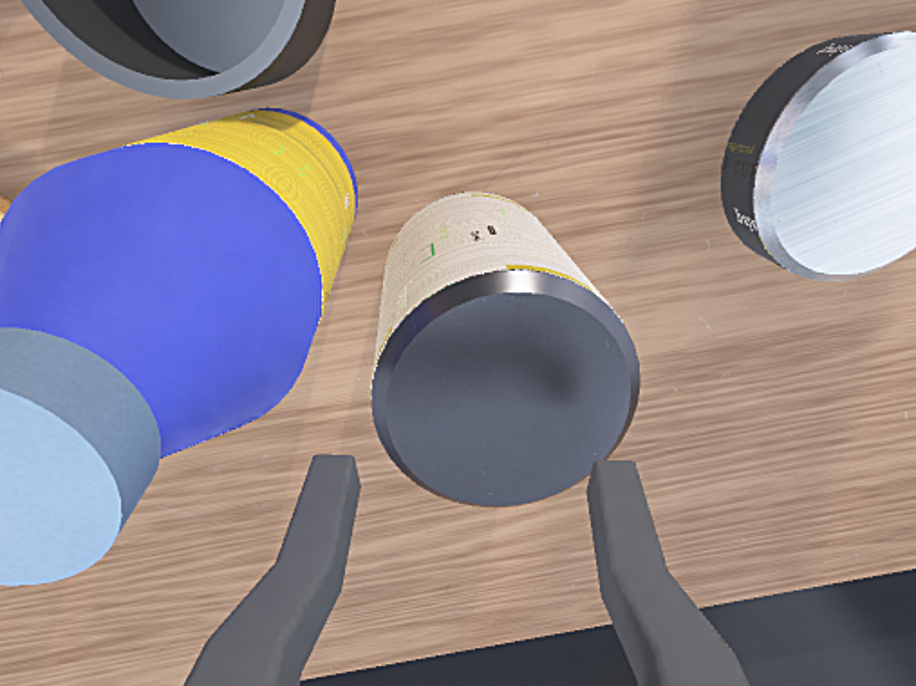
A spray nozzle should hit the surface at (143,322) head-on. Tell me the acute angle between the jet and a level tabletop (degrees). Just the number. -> 24
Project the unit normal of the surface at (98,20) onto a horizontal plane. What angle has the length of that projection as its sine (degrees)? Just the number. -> 90
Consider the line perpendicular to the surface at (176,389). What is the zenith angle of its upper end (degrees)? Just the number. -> 66
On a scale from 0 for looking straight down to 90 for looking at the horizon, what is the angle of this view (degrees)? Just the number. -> 25
